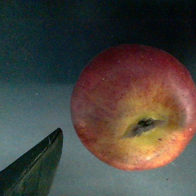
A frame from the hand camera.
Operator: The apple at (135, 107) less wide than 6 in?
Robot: Yes.
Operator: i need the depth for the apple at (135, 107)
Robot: From the viewpoint of this photo, the apple at (135, 107) is 76 mm away.
